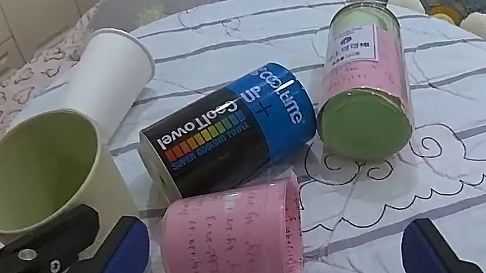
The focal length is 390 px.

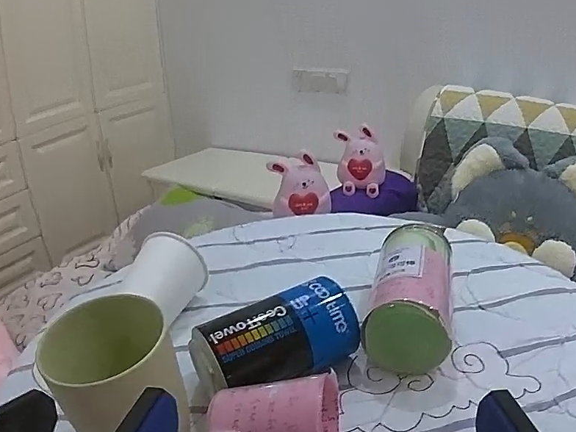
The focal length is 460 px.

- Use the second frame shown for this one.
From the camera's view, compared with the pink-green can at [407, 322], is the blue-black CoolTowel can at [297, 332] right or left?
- Left.
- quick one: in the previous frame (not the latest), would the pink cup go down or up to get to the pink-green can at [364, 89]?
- Up.
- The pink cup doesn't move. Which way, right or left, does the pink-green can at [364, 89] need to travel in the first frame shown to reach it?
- Left.
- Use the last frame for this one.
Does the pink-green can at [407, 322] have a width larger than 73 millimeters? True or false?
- False.
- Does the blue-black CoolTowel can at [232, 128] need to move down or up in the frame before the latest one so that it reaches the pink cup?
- Down.
